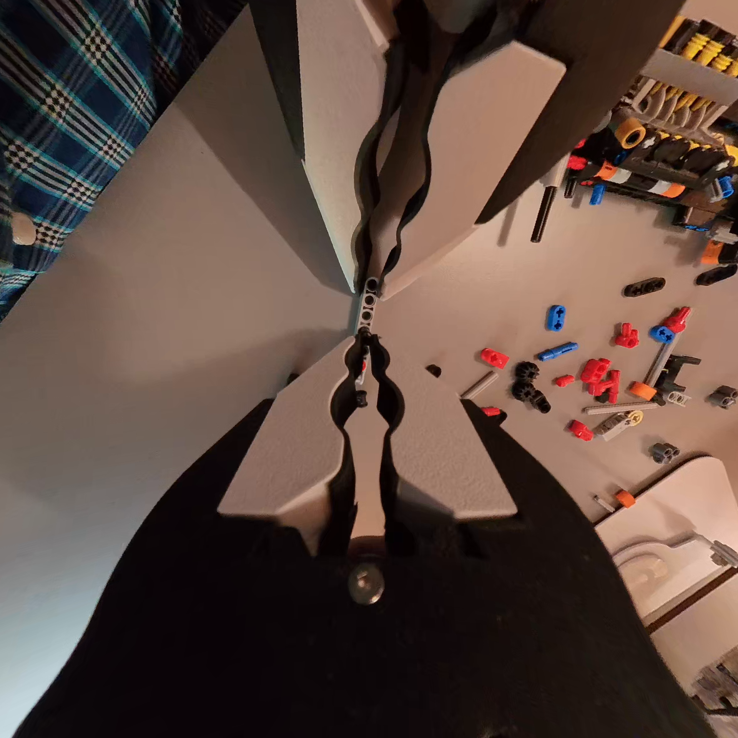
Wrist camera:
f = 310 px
distance camera to the spot at (331, 565): 51 mm
shallower of the spot at (411, 75) and the spot at (296, 410): the spot at (296, 410)
depth of the spot at (178, 292): 147 mm
distance the spot at (411, 75) to the spot at (5, 292): 193 mm
estimated depth of the spot at (217, 141): 130 mm
the spot at (5, 292) distance from viewpoint: 127 mm
depth at the spot at (206, 56): 123 mm
